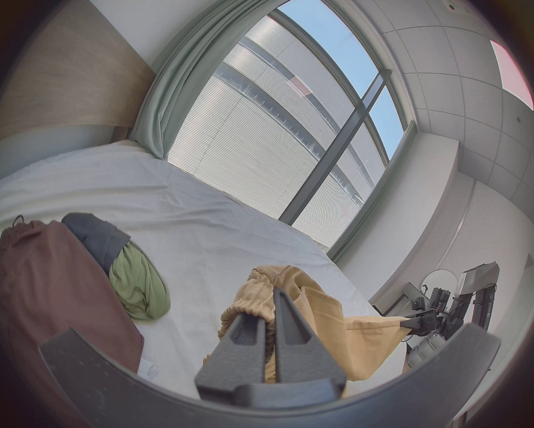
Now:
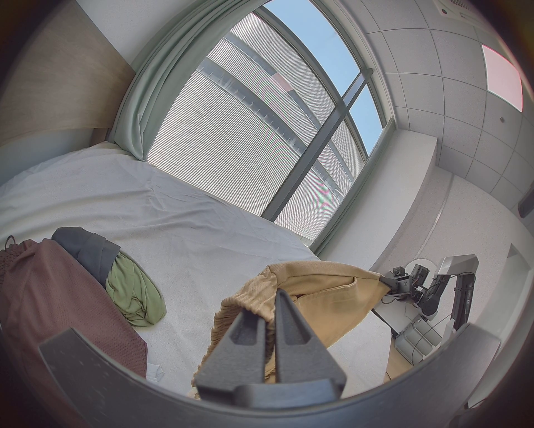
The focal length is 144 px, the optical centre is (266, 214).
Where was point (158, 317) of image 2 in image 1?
[160, 311]
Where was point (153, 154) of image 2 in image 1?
[173, 154]
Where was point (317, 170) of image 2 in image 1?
[336, 176]
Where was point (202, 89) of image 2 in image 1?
[221, 94]
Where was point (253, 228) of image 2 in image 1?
[269, 230]
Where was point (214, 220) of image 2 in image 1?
[230, 219]
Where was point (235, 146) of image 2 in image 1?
[254, 148]
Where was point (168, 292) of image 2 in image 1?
[175, 287]
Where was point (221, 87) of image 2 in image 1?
[241, 93]
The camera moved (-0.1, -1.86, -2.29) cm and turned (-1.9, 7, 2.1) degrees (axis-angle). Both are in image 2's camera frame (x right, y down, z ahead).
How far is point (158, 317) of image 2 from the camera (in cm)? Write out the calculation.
In image 1: (160, 311)
Lens distortion: too large to triangulate
Depth ≈ 18.8 cm
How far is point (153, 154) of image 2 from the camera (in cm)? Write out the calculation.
In image 1: (173, 154)
Lens distortion: too large to triangulate
Depth ≈ 82.1 cm
